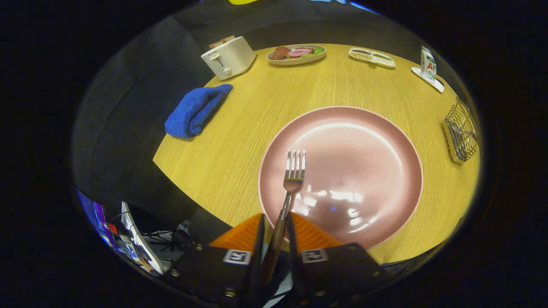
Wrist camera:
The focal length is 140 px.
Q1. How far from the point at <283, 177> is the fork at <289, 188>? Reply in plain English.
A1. The Euclidean distance from the fork at <289, 188> to the point at <283, 177> measures 2.0cm.

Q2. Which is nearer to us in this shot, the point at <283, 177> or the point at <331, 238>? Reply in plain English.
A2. Of the point at <283, 177> and the point at <331, 238>, the shallower in depth is the point at <331, 238>.

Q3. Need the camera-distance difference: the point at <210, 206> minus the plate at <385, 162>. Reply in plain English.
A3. How much farther the point at <210, 206> is than the plate at <385, 162> from the camera: 5.8cm.

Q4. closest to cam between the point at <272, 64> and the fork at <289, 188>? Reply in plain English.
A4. Out of the point at <272, 64> and the fork at <289, 188>, closest to the camera is the fork at <289, 188>.

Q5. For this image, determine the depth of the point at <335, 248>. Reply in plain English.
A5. The distance between the lens and the point at <335, 248> is 6.7cm.

